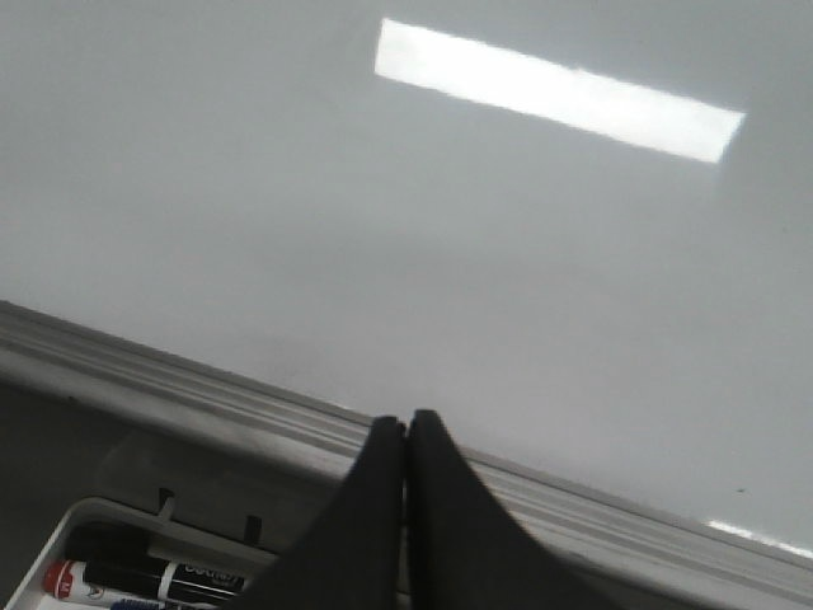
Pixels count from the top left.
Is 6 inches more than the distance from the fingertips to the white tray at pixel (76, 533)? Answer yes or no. no
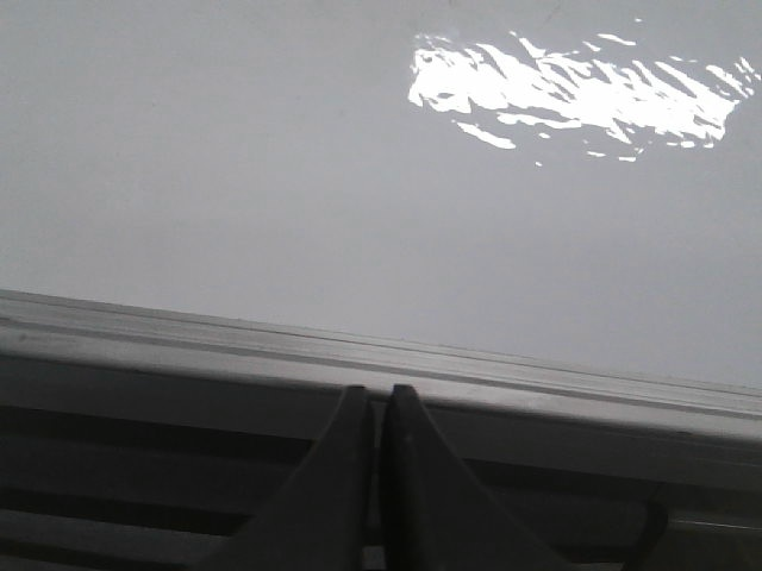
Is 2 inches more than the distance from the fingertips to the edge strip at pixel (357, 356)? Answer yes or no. no
